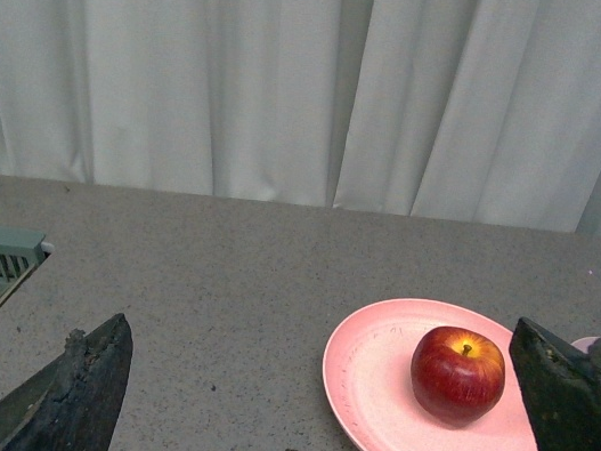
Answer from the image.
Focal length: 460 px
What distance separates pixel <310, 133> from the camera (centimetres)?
69.1 centimetres from the camera.
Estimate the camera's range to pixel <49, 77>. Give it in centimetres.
Estimated at 67.9 centimetres.
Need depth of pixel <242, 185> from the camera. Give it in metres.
Somewhere near 0.751 metres.
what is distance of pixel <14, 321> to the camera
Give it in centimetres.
The camera is 47.5 centimetres from pixel <14, 321>.
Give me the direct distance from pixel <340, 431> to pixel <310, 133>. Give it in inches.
Around 17.1 inches.
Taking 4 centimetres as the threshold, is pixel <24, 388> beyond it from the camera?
yes
